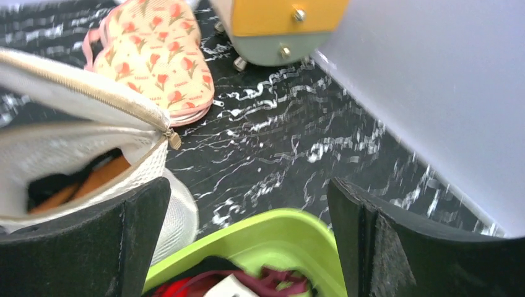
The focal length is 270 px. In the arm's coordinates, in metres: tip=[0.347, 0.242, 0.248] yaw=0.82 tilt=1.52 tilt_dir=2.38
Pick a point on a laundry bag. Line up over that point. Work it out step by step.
Laundry bag: at (48, 148)
Where the gripper would land: (223, 265)
Gap right in the picture ≈ -0.192 m
Gap up in the picture ≈ 0.094 m
Picture right, in the arm's axes = (cos(yaw), sin(yaw)) = (cos(0.82), sin(0.82)) = (0.682, 0.731)
Picture up, in the arm's axes = (-sin(yaw), cos(yaw)) = (-0.731, 0.682)
Move = gap right × picture right + gap up × picture up = -0.192 × (0.682, 0.731) + 0.094 × (-0.731, 0.682) = (-0.200, -0.076) m
Goal = tip + move = (0.347, 0.242) + (-0.200, -0.076) = (0.147, 0.166) m
Length of the move = √((-0.200)² + (-0.076)²) = 0.214 m
Lined up before moving (within 0.02 m)? 0.214 ≥ 0.02, so no
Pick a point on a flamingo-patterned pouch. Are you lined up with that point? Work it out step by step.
Flamingo-patterned pouch: at (150, 58)
Where the gripper would land: (223, 265)
Gap right in the picture ≈ -0.153 m
Gap up in the picture ≈ 0.336 m
Picture right, in the arm's axes = (cos(yaw), sin(yaw)) = (cos(0.82), sin(0.82)) = (0.682, 0.731)
Picture up, in the arm's axes = (-sin(yaw), cos(yaw)) = (-0.731, 0.682)
Move = gap right × picture right + gap up × picture up = -0.153 × (0.682, 0.731) + 0.336 × (-0.731, 0.682) = (-0.350, 0.117) m
Goal = tip + move = (0.347, 0.242) + (-0.350, 0.117) = (-0.003, 0.359) m
Length of the move = √((-0.350)² + 0.117²) = 0.369 m
Lined up (within 0.02 m)? 0.369 ≥ 0.02, so no
